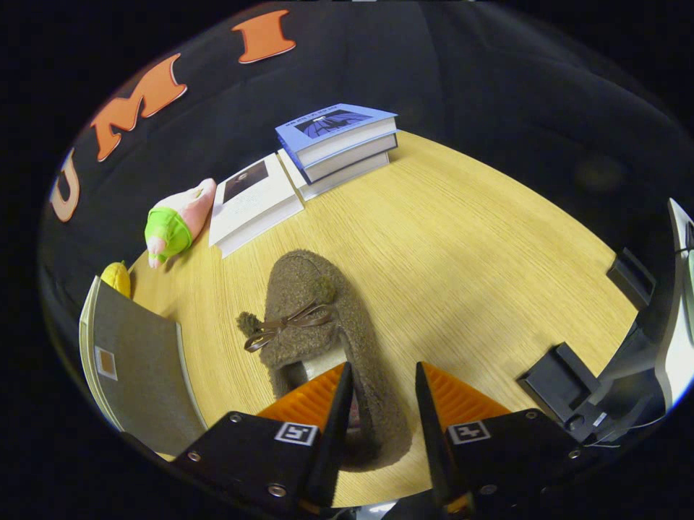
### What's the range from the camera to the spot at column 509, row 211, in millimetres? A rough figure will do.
Looks like 247 mm.

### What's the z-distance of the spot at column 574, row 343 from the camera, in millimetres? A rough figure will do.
Close to 128 mm.

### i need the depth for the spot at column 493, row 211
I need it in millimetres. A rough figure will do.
About 255 mm.

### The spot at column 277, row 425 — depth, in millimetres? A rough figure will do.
I'd estimate 66 mm.

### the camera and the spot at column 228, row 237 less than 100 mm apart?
nope

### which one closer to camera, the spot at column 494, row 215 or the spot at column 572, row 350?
The spot at column 572, row 350 is nearer.

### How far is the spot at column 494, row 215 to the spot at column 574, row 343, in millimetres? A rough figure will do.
Close to 199 mm.

